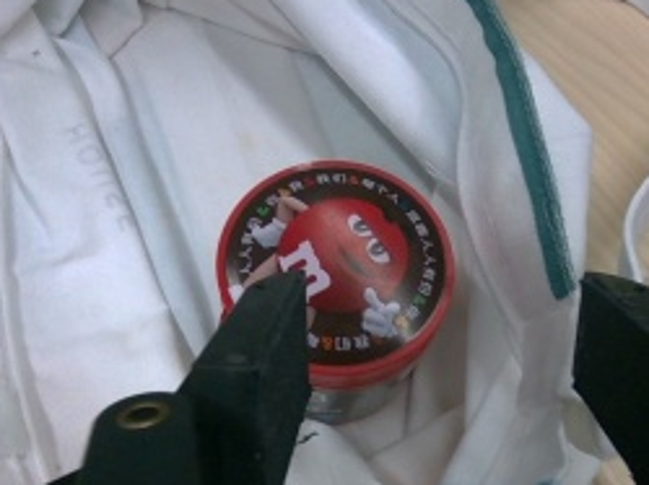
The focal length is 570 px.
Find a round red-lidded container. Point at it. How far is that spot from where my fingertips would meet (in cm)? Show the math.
Where the fingertips would meet: pixel (438, 309), depth ≈ 11.2 cm
Round red-lidded container: pixel (336, 221), depth ≈ 15.5 cm
Forward = object depth − fingertip depth = 15.5 − 11.2 = 4.3 cm
Right of the fingertips ≈ -2.5 cm
Down from the fingertips ≈ -2.2 cm
Total distance = √(forward² + right² + down²) = √(4.3² + (-2.5)² + (-2.2)²) = 5.4 cm
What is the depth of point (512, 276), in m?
0.158
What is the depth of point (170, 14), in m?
0.271
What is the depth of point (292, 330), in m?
0.086
